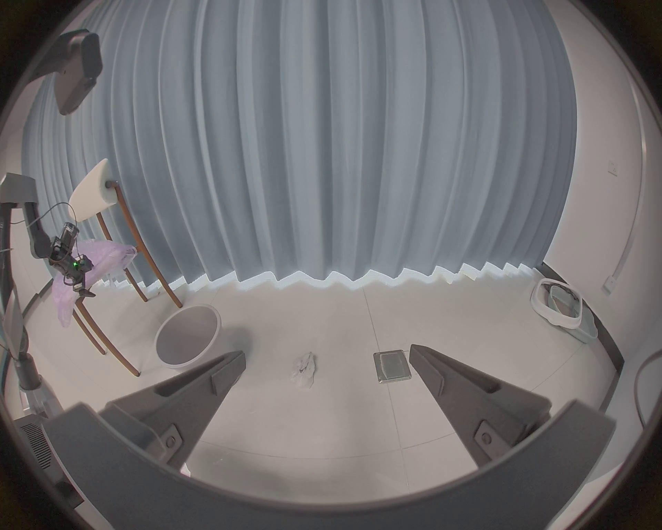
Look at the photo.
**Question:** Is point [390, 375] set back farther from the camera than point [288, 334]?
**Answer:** Nope.

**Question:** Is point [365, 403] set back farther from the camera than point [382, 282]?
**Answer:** Nope.

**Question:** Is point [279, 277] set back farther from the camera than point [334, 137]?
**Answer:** Yep.

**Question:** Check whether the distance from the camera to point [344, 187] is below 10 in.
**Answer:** Nope.

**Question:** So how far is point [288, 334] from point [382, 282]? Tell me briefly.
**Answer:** Looks like 21.3 in.

